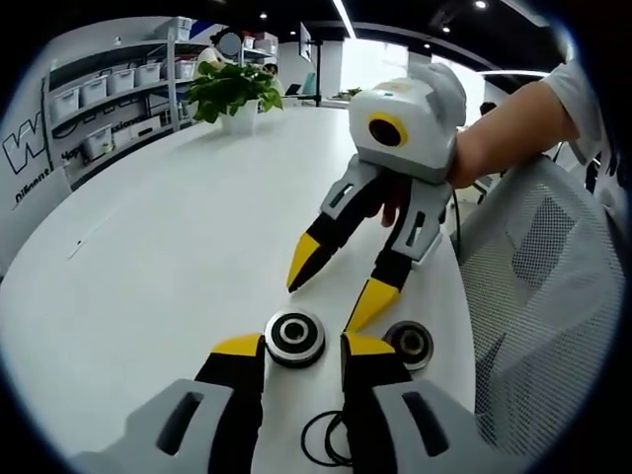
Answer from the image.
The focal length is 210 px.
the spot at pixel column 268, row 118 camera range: 94.8 cm
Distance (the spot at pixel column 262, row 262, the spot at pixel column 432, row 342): 17.1 cm
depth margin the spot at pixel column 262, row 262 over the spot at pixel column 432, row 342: 8.0 cm
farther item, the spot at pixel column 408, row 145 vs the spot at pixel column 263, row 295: the spot at pixel column 263, row 295
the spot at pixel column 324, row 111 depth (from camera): 125.0 cm
